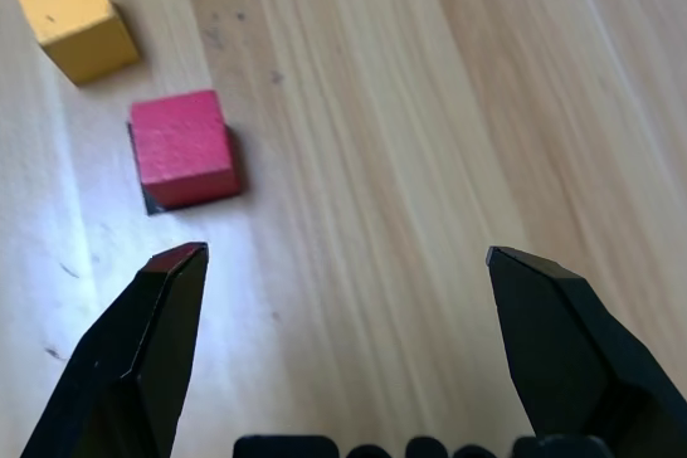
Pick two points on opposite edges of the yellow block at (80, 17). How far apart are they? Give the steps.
Actual size ≈ 3.8 cm
Opposite edges: (38, 40), (110, 1)
Size in pixels = √((110 − 38)² + (40 − 1)²) = 82 px
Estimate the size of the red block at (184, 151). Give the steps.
Actual size ≈ 5.2 cm
Opposite edges: (173, 95), (196, 204)
Size in pixels = √((196 − 173)² + (204 − 95)²) = 111 px
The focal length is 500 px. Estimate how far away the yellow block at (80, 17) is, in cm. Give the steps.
Distance from the camera = focal length × actual size ÷ size in pixels = 500 × 3.8 ÷ 82 = 23.2 cm
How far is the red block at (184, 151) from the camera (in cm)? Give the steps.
Distance from the camera = focal length × actual size ÷ size in pixels = 500 × 5.2 ÷ 111 = 23.4 cm
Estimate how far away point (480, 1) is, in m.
0.287
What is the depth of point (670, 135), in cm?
27.2
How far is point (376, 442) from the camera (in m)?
0.231
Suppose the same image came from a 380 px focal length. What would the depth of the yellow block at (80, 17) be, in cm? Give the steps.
Distance from the camera = focal length × actual size ÷ size in pixels = 380 × 3.8 ÷ 82 = 17.6 cm
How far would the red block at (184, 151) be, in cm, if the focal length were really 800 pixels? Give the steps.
Distance from the camera = focal length × actual size ÷ size in pixels = 800 × 5.2 ÷ 111 = 37.5 cm
